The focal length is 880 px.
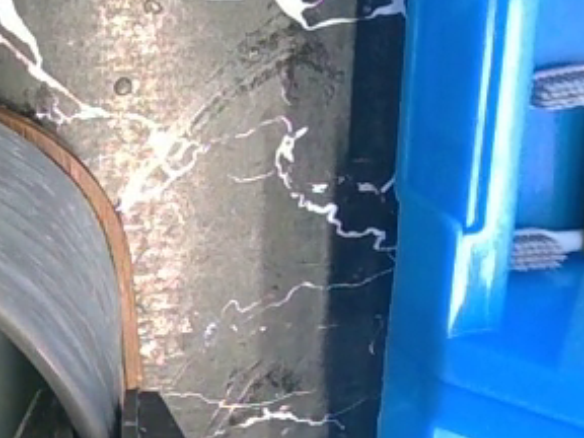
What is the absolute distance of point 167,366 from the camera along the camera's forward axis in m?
0.264

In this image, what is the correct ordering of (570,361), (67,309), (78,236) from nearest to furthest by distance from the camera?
(67,309)
(78,236)
(570,361)

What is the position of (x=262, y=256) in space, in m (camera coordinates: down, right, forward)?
(0.011, -0.010, 0.265)

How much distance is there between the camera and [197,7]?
240mm

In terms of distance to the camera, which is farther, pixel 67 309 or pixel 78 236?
pixel 78 236

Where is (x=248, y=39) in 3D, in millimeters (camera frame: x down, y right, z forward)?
(-49, -13, 247)

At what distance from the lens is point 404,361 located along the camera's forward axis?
24.7cm

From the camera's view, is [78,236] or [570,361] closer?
[78,236]

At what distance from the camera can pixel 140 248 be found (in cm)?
25.1

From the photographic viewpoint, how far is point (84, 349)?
4.83 inches

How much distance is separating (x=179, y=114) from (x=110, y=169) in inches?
0.96

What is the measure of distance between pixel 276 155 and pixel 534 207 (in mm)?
82

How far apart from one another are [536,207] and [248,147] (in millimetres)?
91

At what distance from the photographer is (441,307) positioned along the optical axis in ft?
0.743

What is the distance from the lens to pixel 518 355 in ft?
0.717

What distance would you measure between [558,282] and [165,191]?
0.375ft

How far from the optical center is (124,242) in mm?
249

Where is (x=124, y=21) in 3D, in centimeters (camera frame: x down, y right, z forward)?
(-5.3, -4.5, 23.4)

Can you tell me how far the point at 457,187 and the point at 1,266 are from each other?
0.431ft

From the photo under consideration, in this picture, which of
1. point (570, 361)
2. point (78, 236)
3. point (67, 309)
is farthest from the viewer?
point (570, 361)

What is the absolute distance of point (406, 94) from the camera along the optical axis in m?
0.237

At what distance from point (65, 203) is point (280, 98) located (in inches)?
4.39

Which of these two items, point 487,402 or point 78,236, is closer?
point 78,236
